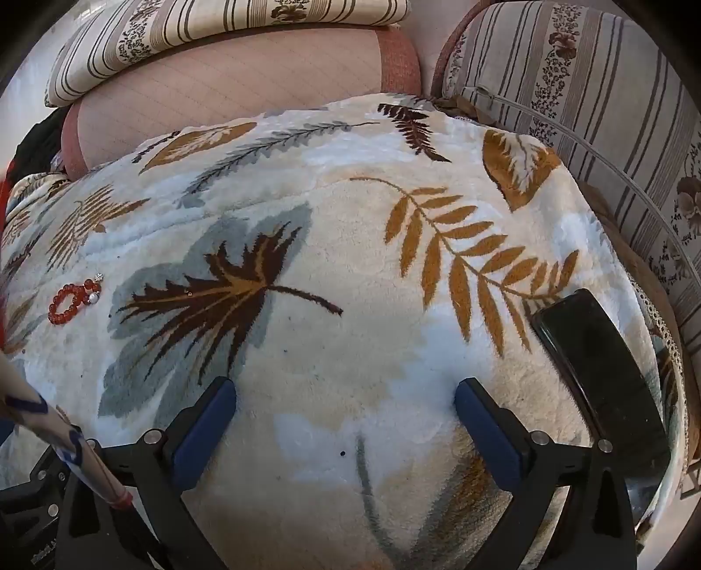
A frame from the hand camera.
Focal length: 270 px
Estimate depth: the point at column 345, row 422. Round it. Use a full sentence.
Relative to the camera, the point at column 345, row 422 sits at a depth of 10 centimetres.
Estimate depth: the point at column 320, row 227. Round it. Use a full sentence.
Relative to the camera, the point at column 320, row 227 sits at a depth of 16 centimetres.
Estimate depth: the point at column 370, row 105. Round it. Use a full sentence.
Relative to the camera, the point at column 370, row 105 sits at a depth of 35 centimetres.
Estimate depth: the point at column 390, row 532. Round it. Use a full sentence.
Relative to the camera, the point at column 390, row 532 sits at a depth of 7 centimetres.
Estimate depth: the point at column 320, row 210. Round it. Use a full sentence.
Relative to the camera, the point at column 320, row 210 sits at a depth of 17 centimetres.
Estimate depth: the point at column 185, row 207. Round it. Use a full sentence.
Relative to the camera, the point at column 185, row 207 sits at a depth of 18 centimetres.
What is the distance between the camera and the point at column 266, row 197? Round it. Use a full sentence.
Seen from the camera, the point at column 266, row 197 lies at a depth of 18 centimetres.
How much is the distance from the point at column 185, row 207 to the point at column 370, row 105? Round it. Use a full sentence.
The 3D distance between the point at column 185, row 207 and the point at column 370, row 105 comes to 34 centimetres.
